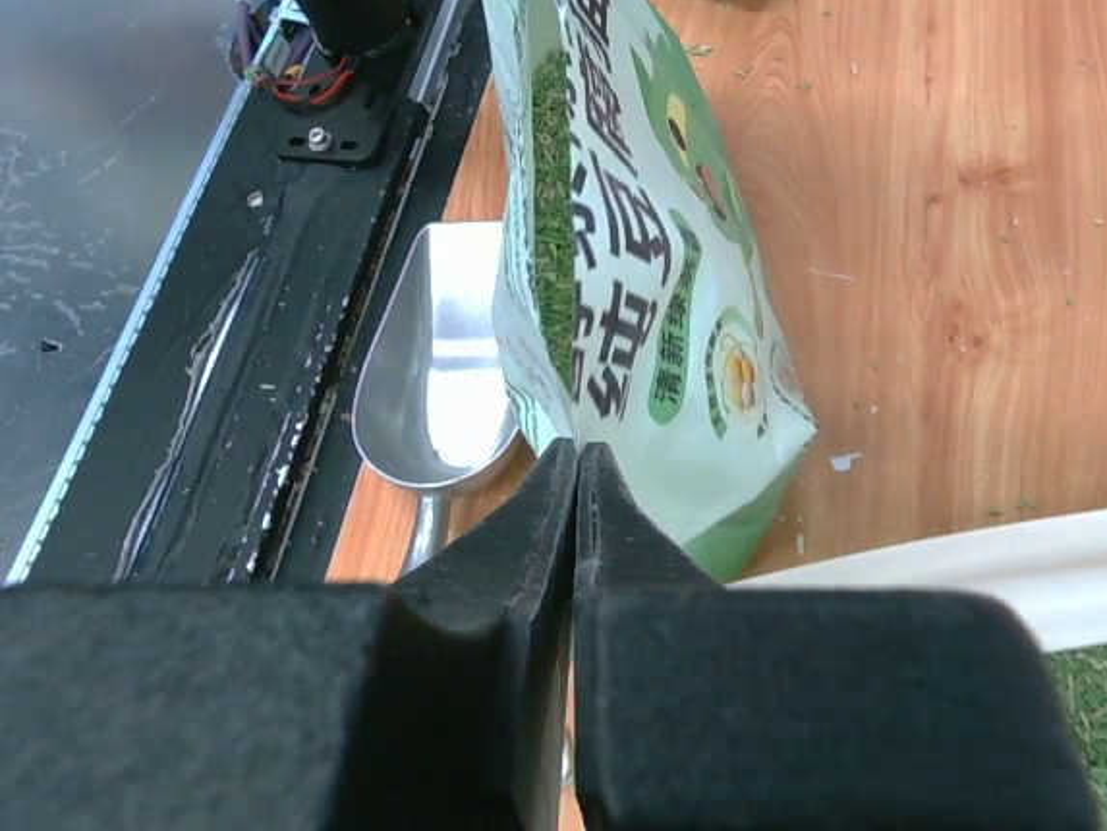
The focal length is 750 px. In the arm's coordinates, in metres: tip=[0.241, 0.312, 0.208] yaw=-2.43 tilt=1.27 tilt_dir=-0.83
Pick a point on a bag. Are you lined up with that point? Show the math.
Bag: pixel (642, 343)
Spot straight below the gripper: (649, 581)
Error right in the picture ≈ 0.011 m
Error up in the picture ≈ 0.036 m
Picture right, in the arm's axes = (cos(yaw), sin(yaw)) = (cos(-2.43), sin(-2.43)) = (-0.757, -0.653)
Picture up, in the arm's axes = (-sin(yaw), cos(yaw)) = (0.653, -0.757)
Move = error right × picture right + error up × picture up = 0.011 × (-0.757, -0.653) + 0.036 × (0.653, -0.757) = (0.015, -0.034) m
Target = tip + move = (0.241, 0.312) + (0.015, -0.034) = (0.256, 0.278) m
Length of the move = √(0.015² + (-0.034)²) = 0.037 m
Lined up (within 0.02 m)? 0.037 ≥ 0.02, so no
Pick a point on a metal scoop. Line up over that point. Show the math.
Metal scoop: pixel (435, 426)
Spot straight below the gripper: (649, 581)
Error right in the picture ≈ -0.101 m
Error up in the picture ≈ 0.073 m
Picture right, in the arm's axes = (cos(yaw), sin(yaw)) = (cos(-2.43), sin(-2.43)) = (-0.757, -0.653)
Picture up, in the arm's axes = (-sin(yaw), cos(yaw)) = (0.653, -0.757)
Move = error right × picture right + error up × picture up = -0.101 × (-0.757, -0.653) + 0.073 × (0.653, -0.757) = (0.124, 0.011) m
Target = tip + move = (0.241, 0.312) + (0.124, 0.011) = (0.365, 0.323) m
Length of the move = √(0.124² + 0.011²) = 0.124 m
Lined up to begin with (within 0.02 m)? 0.124 ≥ 0.02, so no
